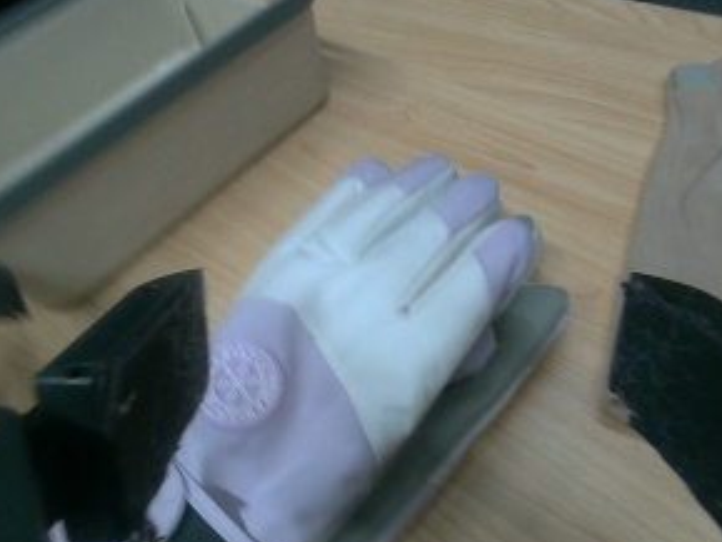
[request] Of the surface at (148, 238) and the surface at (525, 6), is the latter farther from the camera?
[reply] Yes
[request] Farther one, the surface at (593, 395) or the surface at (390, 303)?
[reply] The surface at (593, 395)
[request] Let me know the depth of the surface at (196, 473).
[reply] Approx. 172mm
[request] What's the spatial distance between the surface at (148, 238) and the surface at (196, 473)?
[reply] Approx. 197mm
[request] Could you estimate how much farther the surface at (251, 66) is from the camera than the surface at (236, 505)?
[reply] Approx. 157mm
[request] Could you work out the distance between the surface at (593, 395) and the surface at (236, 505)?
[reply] Approx. 154mm
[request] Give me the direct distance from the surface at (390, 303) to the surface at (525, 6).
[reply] Approx. 345mm
